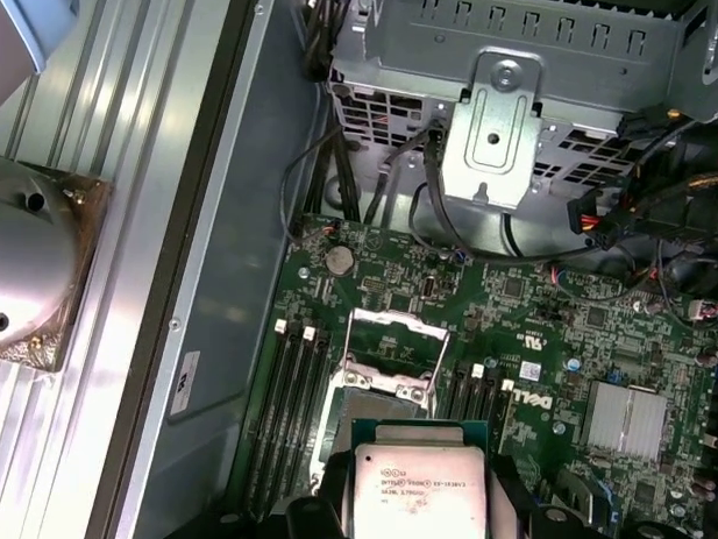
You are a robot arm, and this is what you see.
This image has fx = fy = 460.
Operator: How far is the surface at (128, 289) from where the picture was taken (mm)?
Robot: 370 mm.
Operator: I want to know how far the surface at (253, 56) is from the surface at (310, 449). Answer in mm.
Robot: 248 mm.
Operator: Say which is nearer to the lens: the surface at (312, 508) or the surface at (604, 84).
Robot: The surface at (312, 508).
